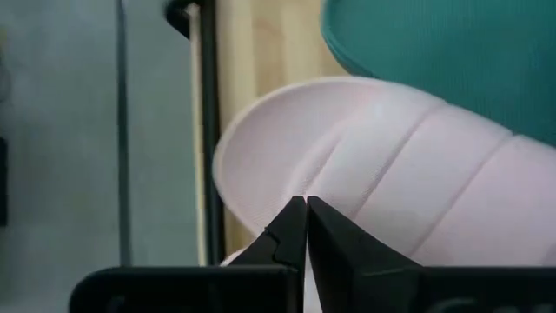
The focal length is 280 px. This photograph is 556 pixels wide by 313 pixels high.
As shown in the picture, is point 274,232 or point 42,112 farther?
point 42,112

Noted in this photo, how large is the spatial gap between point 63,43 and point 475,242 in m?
2.397

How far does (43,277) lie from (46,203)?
468 mm

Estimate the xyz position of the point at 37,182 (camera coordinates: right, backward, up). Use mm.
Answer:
(-1592, -1826, -150)

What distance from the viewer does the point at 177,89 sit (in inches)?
59.03

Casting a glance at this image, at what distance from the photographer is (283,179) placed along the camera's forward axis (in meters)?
0.129

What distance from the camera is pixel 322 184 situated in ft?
0.402

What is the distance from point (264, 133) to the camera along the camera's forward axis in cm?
12.7

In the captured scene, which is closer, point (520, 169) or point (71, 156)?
point (520, 169)

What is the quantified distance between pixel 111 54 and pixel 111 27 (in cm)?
16.7

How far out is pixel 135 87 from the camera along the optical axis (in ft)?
5.235

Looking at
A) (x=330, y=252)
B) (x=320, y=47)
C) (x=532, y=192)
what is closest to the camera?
(x=330, y=252)

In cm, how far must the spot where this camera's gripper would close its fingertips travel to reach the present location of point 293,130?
3.7

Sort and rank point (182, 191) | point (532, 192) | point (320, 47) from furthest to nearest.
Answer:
point (182, 191) → point (320, 47) → point (532, 192)

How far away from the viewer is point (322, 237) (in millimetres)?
79

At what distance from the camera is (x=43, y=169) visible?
5.966 feet

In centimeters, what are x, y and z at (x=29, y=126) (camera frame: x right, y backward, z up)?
(-169.4, -188.2, 22.2)

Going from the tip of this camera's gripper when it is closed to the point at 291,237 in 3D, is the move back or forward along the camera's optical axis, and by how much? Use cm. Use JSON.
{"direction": "back", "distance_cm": 3.9}

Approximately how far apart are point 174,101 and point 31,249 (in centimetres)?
140.8

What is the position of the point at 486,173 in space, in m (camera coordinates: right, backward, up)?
(0.079, -0.107, -0.005)

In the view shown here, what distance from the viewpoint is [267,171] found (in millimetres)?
128

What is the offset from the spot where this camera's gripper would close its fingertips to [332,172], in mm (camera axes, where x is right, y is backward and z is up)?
(12, -13, 13)

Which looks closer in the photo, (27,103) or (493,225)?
(493,225)

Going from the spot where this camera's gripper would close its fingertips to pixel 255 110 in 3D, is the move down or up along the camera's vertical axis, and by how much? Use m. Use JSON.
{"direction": "up", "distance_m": 0.041}

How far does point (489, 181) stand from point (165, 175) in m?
1.559

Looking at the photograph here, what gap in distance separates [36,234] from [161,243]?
998 mm

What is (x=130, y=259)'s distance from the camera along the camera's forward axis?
1.546 metres
